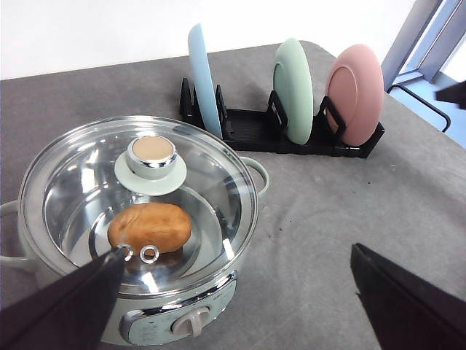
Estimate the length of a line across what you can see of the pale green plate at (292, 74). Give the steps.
Real size ≈ 19.3 cm
Opposite edges: (286, 41), (299, 143)
Size in pixels = sqrt((299 - 286)^2 + (143 - 41)^2) = 103 px
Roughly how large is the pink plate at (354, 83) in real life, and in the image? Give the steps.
Real size ≈ 17.5 cm
Opposite edges: (343, 52), (372, 134)
Size in pixels = sqrt((372 - 343)^2 + (134 - 52)^2) = 87 px
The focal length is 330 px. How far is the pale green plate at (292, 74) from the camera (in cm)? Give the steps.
Distance from the camera = focal length * real size / size in pixels = 330 * 19.3 / 103 = 61.8 cm
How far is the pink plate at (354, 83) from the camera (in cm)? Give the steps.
Distance from the camera = focal length * real size / size in pixels = 330 * 17.5 / 87 = 66.4 cm
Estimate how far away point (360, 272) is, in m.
0.115
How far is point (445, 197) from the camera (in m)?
0.706
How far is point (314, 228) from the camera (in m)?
0.560
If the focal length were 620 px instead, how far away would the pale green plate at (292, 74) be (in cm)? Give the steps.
Distance from the camera = focal length * real size / size in pixels = 620 * 19.3 / 103 = 116.2 cm
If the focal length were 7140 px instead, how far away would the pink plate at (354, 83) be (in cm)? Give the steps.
Distance from the camera = focal length * real size / size in pixels = 7140 * 17.5 / 87 = 1436.2 cm
